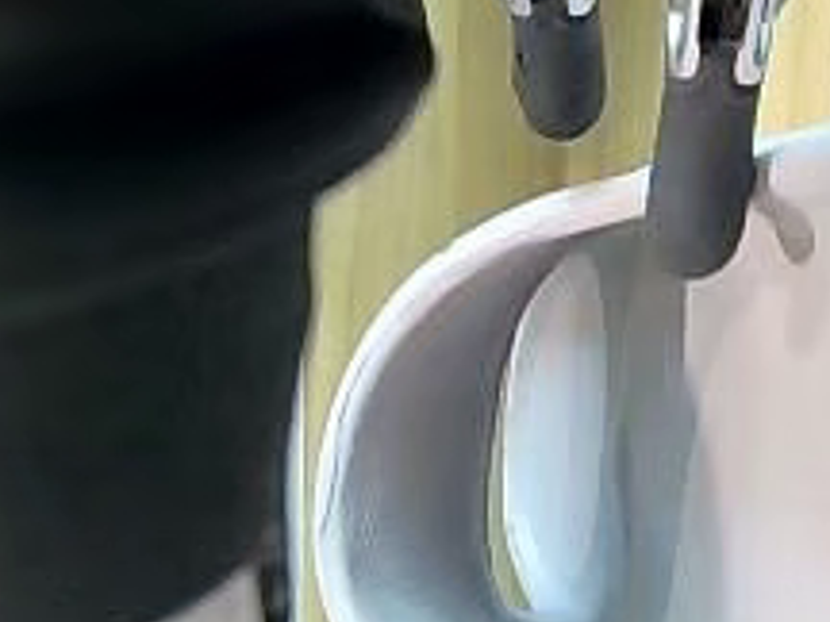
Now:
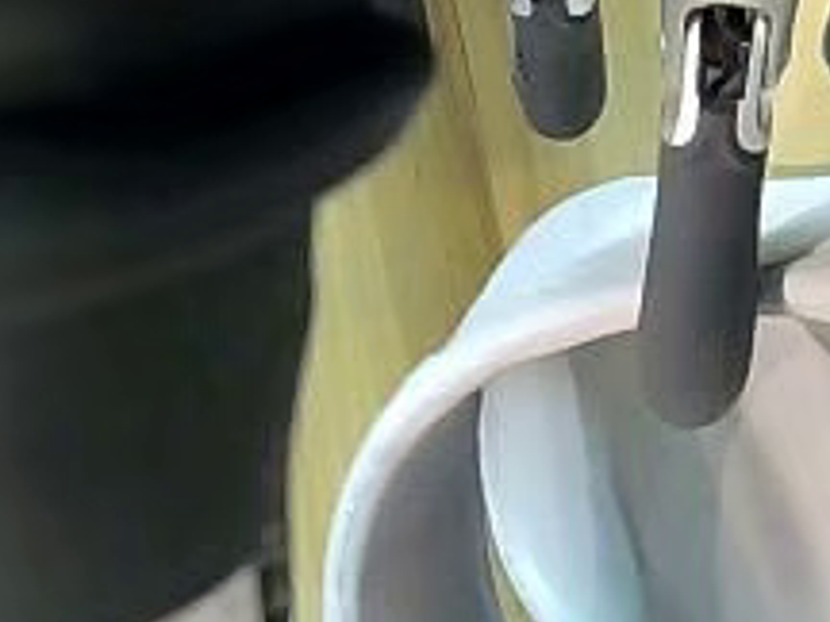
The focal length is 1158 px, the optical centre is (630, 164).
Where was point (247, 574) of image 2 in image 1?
on the gripper
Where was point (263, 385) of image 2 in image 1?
on the gripper
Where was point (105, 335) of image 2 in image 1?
on the gripper
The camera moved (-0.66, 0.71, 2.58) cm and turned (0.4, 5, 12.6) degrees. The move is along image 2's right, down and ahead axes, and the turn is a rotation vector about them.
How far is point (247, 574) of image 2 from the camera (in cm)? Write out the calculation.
In image 1: it moves with the camera, so can't triangulate
Depth by eye ≈ 6.4 cm
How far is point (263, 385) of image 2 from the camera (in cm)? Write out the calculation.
In image 1: it moves with the camera, so can't triangulate
Depth by eye ≈ 6.2 cm
